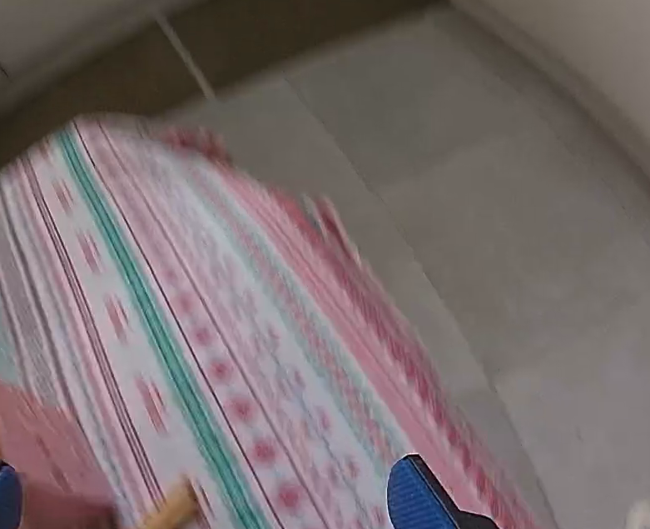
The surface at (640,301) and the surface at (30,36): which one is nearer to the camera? surface at (640,301)
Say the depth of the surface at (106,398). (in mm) 296
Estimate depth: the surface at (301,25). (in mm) 903
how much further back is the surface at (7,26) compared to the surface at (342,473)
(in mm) 579
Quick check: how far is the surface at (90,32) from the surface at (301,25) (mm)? 459
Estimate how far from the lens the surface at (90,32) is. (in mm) 953
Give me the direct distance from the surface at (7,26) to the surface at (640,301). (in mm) 1180
